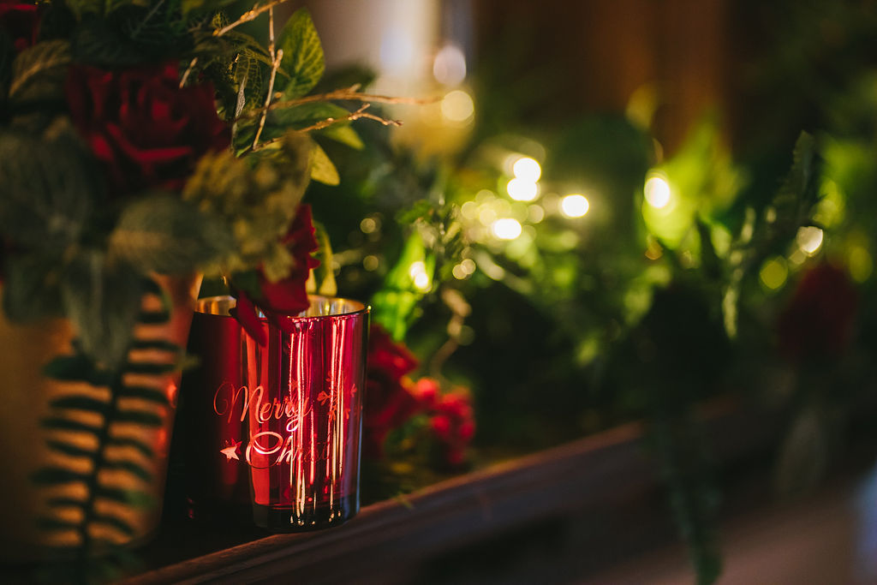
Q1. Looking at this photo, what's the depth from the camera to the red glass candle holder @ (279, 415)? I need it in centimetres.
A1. 40.4 centimetres

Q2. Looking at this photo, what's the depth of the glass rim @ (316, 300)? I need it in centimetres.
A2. 46.0 centimetres

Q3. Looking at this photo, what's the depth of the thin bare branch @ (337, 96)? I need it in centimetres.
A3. 41.3 centimetres

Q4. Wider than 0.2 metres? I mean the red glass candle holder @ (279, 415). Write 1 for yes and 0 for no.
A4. 0

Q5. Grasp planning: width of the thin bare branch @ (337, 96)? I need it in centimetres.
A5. 0.4 centimetres

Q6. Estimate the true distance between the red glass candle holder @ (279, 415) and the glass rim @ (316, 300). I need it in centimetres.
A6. 7.4 centimetres

